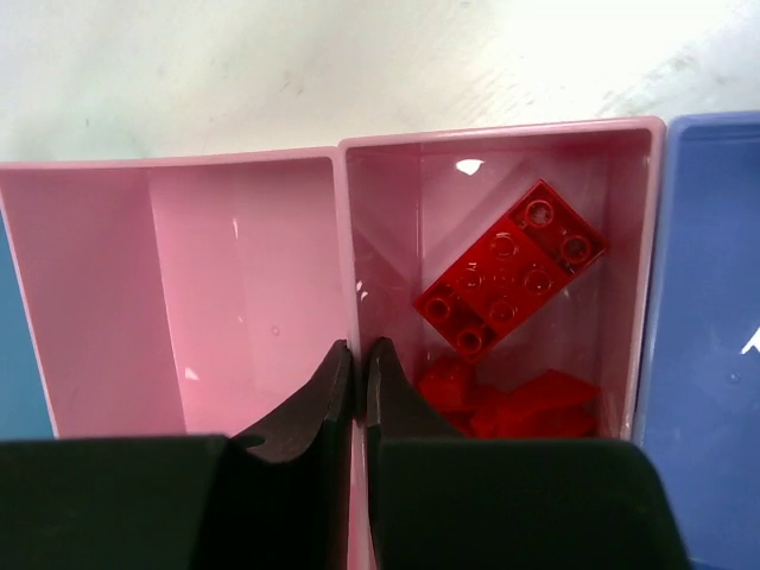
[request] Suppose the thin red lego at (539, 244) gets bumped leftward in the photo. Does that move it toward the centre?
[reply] yes
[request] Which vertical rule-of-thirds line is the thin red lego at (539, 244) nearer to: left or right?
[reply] right
